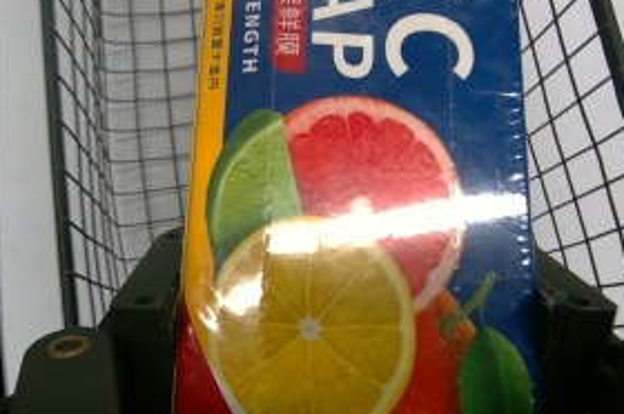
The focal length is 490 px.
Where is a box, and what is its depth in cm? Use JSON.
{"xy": [355, 410], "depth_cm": 7.0}
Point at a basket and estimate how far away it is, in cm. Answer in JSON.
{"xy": [121, 30], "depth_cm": 22.4}
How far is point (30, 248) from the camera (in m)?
0.206
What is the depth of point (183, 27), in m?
0.224
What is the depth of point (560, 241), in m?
0.207
